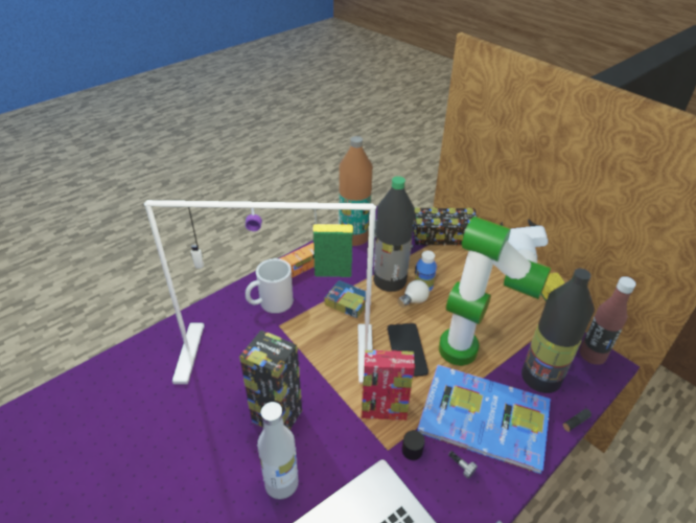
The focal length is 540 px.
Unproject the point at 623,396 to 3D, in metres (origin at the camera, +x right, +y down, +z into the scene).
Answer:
(0.843, 0.414, 1.629)

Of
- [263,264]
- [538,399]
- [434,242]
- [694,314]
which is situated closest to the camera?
[538,399]

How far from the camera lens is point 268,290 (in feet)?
4.146

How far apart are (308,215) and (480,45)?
1.471 metres

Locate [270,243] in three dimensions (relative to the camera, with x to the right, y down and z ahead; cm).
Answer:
(-37.4, -8.9, 259.8)

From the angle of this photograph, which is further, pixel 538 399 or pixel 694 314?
pixel 694 314

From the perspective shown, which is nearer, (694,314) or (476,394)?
(476,394)

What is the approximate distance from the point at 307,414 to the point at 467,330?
0.376 m

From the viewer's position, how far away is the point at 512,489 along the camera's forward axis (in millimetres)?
995

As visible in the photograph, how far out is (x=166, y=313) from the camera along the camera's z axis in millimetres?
2259

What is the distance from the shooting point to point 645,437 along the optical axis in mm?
1847

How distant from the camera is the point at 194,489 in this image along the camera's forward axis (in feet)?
3.267

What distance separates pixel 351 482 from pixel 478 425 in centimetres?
27.6

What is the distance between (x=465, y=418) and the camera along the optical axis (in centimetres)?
108.4

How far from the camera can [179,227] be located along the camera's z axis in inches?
105.47

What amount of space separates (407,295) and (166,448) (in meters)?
0.614

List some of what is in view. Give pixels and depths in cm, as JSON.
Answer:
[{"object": "bolt", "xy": [462, 463], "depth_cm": 101.0}, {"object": "box", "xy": [387, 384], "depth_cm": 101.8}, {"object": "cylinder", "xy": [413, 445], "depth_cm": 101.6}, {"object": "bottle", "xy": [607, 324], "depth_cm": 112.1}]

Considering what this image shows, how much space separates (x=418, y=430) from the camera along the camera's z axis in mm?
1080
